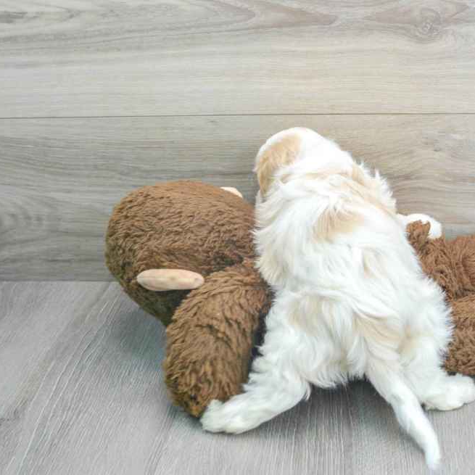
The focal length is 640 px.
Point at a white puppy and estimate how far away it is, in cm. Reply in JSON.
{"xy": [341, 294], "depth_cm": 47.4}
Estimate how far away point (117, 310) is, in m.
0.68
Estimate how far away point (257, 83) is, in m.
0.61
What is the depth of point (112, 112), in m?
0.63
